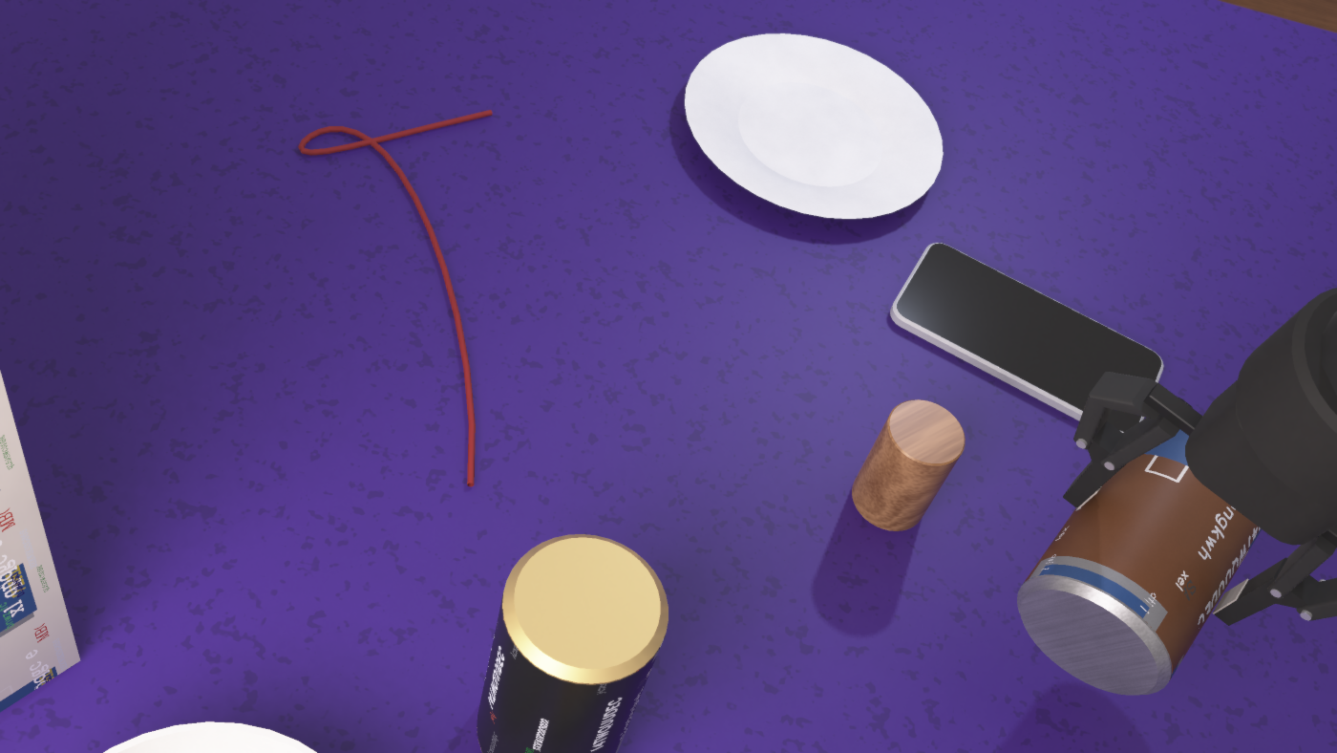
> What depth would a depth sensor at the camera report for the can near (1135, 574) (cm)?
61.7
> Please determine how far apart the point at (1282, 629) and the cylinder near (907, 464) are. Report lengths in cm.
23.6
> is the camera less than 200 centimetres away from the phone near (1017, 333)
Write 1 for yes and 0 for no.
1
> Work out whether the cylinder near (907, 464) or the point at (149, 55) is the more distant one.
point at (149, 55)
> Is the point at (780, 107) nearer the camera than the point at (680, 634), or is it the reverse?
point at (680, 634)
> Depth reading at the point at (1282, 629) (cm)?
77.2
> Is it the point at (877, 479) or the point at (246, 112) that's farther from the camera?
point at (246, 112)
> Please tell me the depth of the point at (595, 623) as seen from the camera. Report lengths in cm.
55.7
